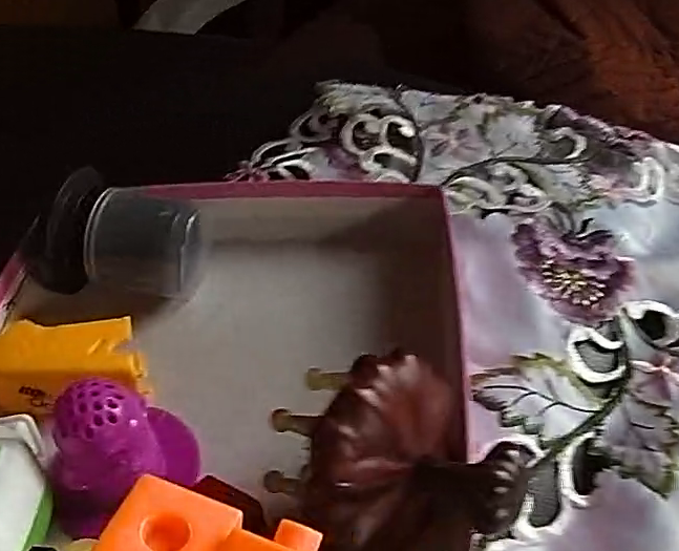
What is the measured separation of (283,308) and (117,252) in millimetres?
72

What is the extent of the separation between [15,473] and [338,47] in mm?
643

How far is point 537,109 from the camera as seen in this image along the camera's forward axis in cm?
36.1

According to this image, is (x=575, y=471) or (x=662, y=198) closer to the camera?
(x=575, y=471)

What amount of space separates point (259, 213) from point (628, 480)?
19.2 centimetres

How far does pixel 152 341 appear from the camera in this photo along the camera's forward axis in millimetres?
256

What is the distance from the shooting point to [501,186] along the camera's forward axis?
0.332 metres

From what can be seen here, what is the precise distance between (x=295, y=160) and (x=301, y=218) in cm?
7.2

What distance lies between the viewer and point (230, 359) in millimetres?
248

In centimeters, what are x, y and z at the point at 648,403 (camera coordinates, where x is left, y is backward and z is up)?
(-12.6, -23.7, -4.6)

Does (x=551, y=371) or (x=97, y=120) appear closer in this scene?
(x=551, y=371)

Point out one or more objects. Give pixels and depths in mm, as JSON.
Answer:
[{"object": "purple ball", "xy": [111, 438], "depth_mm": 179}, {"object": "brown hair clip", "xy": [385, 450], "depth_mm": 160}, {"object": "orange wedge", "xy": [51, 361], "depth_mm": 218}, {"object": "pink-rimmed box", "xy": [356, 283], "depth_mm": 277}, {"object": "black-capped jar", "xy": [128, 254], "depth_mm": 252}]

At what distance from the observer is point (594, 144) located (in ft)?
1.140

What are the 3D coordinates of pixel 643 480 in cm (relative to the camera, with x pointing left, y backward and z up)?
(-11.3, -20.8, -6.9)

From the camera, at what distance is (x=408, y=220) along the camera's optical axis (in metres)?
0.284

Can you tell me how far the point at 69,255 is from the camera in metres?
0.253

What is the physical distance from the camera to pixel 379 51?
701 mm

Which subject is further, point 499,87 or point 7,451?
point 499,87
